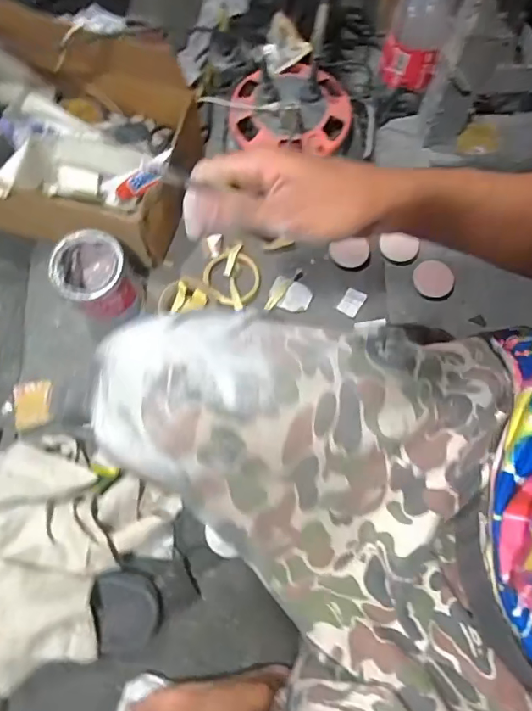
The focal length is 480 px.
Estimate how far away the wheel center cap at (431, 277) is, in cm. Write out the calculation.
Edges: (412, 279), (454, 279)
True span: about 7.0 cm
Span in the image = 454 - 412 = 42 px
Depth = focal length * true span / span in the image = 480 * 7.0 / 42 = 80.0 cm
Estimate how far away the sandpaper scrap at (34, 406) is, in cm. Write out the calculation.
Edges: (32, 381), (32, 429)
True span: about 7.3 cm
Span in the image = 429 - 381 = 48 px
Depth = focal length * true span / span in the image = 480 * 7.3 / 48 = 73.0 cm
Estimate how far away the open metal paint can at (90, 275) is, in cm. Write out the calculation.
Edges: (48, 275), (144, 276)
True span: about 14.7 cm
Span in the image = sqrt((144 - 48)^2 + (276 - 275)^2) = 96 px
Depth = focal length * true span / span in the image = 480 * 14.7 / 96 = 73.5 cm
